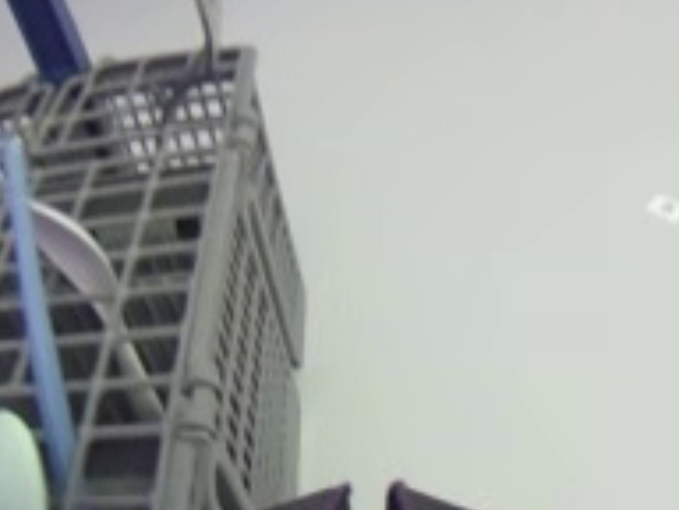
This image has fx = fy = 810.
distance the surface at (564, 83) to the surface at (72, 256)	336 mm
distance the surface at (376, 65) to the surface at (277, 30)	99 mm
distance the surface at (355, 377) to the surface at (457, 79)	227 mm
